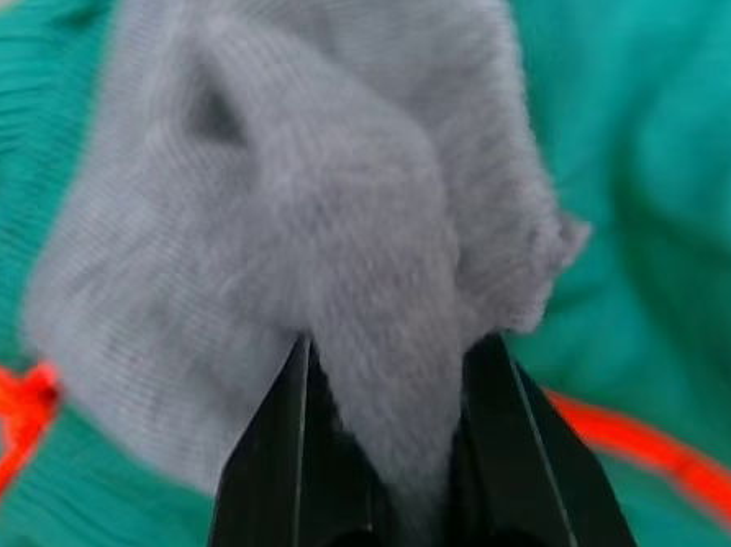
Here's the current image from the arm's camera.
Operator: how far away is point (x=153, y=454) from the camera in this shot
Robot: About 3.4 in
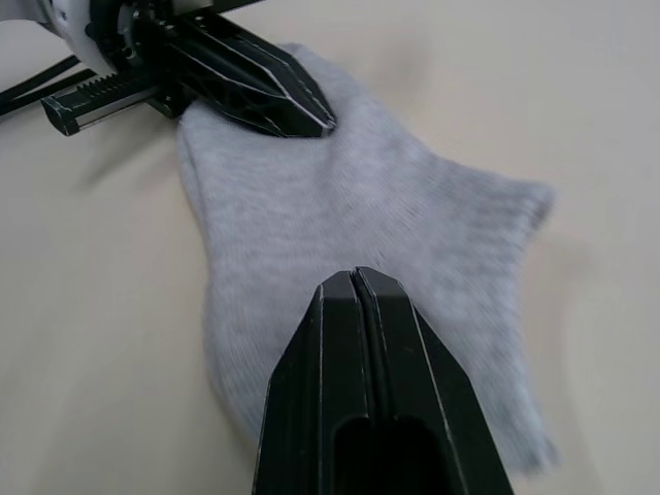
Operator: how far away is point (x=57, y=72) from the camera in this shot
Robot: About 9.5 in
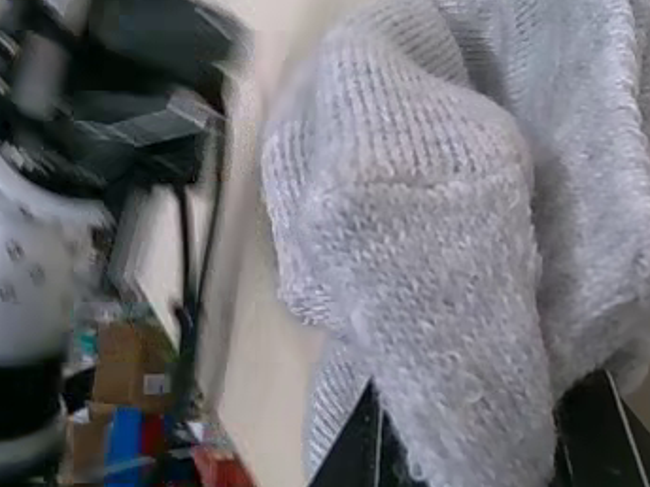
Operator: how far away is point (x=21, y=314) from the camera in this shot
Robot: About 12.6 in
